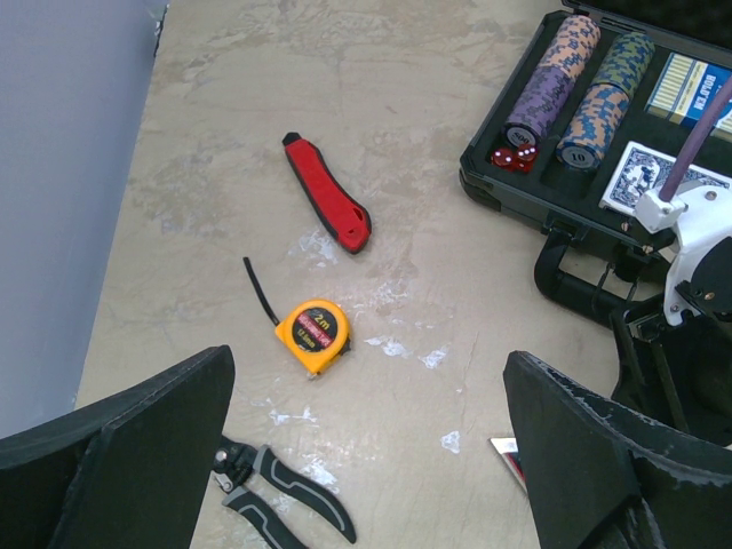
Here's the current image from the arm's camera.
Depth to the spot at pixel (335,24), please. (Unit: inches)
22.9 inches.
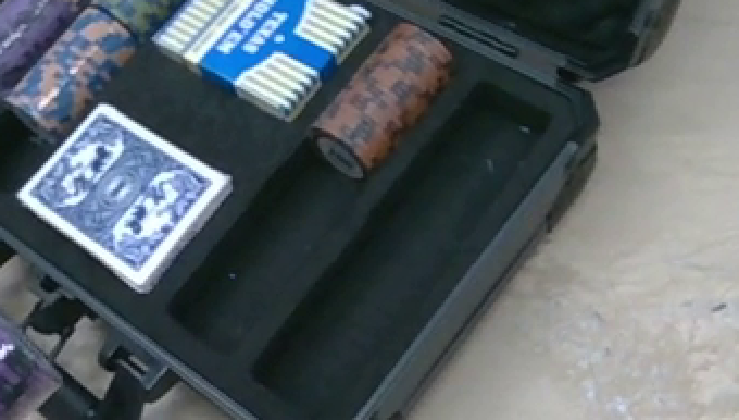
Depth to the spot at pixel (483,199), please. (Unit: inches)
17.7 inches.
